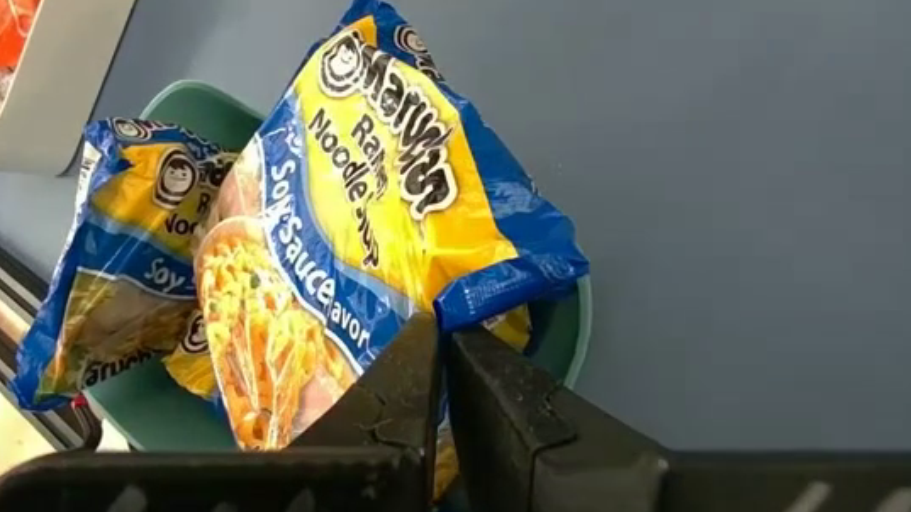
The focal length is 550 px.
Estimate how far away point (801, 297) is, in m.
0.183
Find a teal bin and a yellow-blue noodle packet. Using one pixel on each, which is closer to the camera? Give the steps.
Teal bin: at (167, 421), depth ≈ 23.5 cm
Yellow-blue noodle packet: at (117, 312), depth ≈ 19.9 cm
Depths: 19.9 < 23.5
Answer: yellow-blue noodle packet
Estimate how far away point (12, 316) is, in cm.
39.8
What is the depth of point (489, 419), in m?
0.073
